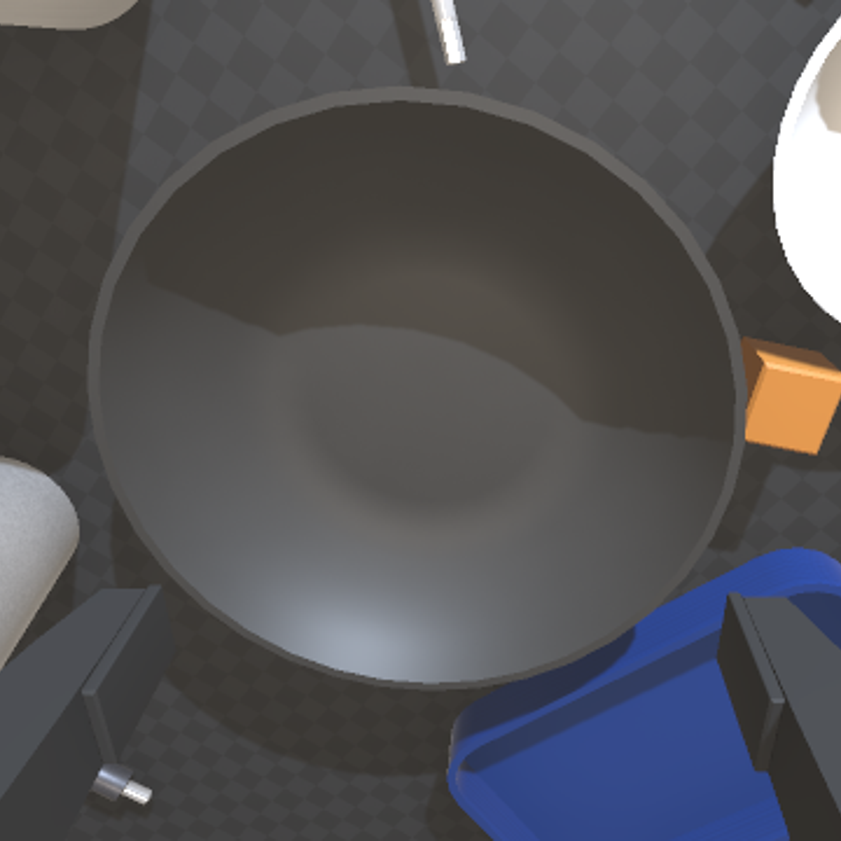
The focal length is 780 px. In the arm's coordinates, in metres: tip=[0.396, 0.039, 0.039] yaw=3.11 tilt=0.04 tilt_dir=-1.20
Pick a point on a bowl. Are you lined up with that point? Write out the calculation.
Bowl: at (416, 388)
Spot straight below the gripper: (472, 411)
Error right in the picture ≈ -0.017 m
Error up in the picture ≈ 0.007 m
Picture right, in the arm's axes = (cos(yaw), sin(yaw)) = (cos(3.11), sin(3.11)) = (-1.000, 0.032)
Picture up, in the arm's axes = (-sin(yaw), cos(yaw)) = (-0.032, -1.000)
Move = error right × picture right + error up × picture up = -0.017 × (-1.000, 0.032) + 0.007 × (-0.032, -1.000) = (0.017, -0.008) m
Target = tip + move = (0.396, 0.039) + (0.017, -0.008) = (0.413, 0.031) m
Length of the move = √(0.017² + (-0.008)²) = 0.019 m
Lined up (within 0.02 m)? 0.019 < 0.02, so yes
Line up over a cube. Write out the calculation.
Cube: at (788, 395)
Spot straight below the gripper: (472, 411)
Error right in the picture ≈ 0.088 m
Error up in the picture ≈ 0.016 m
Picture right, in the arm's axes = (cos(yaw), sin(yaw)) = (cos(3.11), sin(3.11)) = (-1.000, 0.032)
Picture up, in the arm's axes = (-sin(yaw), cos(yaw)) = (-0.032, -1.000)
Move = error right × picture right + error up × picture up = 0.088 × (-1.000, 0.032) + 0.016 × (-0.032, -1.000) = (-0.089, -0.013) m
Target = tip + move = (0.396, 0.039) + (-0.089, -0.013) = (0.307, 0.026) m
Length of the move = √((-0.089)² + (-0.013)²) = 0.090 m
Lined up before the move (within 0.02 m)? 0.090 ≥ 0.02, so no
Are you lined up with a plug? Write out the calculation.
Plug: at (120, 783)
Spot straight below the gripper: (472, 411)
Error right in the picture ≈ -0.137 m
Error up in the picture ≈ -0.157 m
Picture right, in the arm's axes = (cos(yaw), sin(yaw)) = (cos(3.11), sin(3.11)) = (-1.000, 0.032)
Picture up, in the arm's axes = (-sin(yaw), cos(yaw)) = (-0.032, -1.000)
Move = error right × picture right + error up × picture up = -0.137 × (-1.000, 0.032) + (-0.157) × (-0.032, -1.000) = (0.142, 0.153) m
Target = tip + move = (0.396, 0.039) + (0.142, 0.153) = (0.538, 0.192) m
Length of the move = √(0.142² + 0.153²) = 0.209 m
Lined up (within 0.02 m)? 0.209 ≥ 0.02, so no
